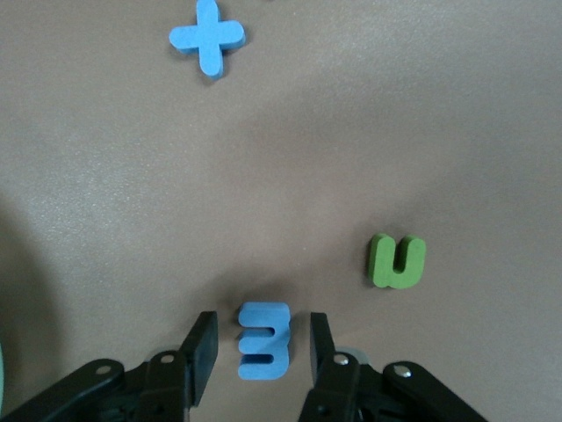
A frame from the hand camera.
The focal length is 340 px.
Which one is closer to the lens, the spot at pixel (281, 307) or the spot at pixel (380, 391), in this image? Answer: the spot at pixel (380, 391)
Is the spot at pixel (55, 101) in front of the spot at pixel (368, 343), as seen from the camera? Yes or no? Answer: yes
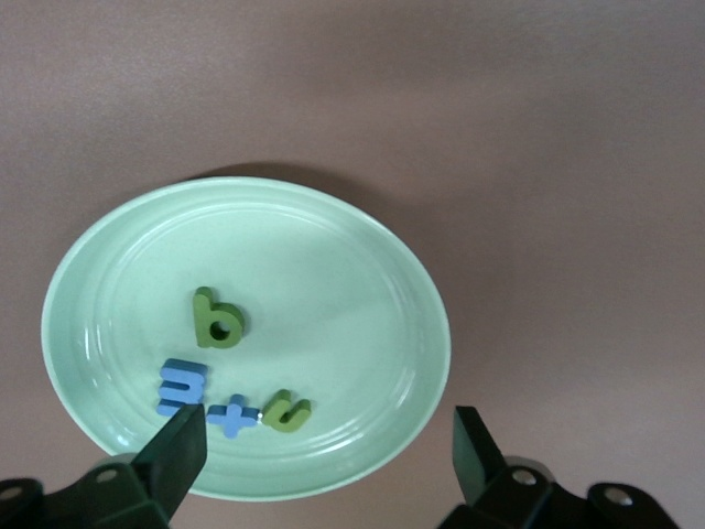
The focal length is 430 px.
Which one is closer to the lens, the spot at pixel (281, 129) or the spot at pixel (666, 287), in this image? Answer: the spot at pixel (281, 129)
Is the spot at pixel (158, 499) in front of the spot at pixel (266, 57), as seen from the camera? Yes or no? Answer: yes
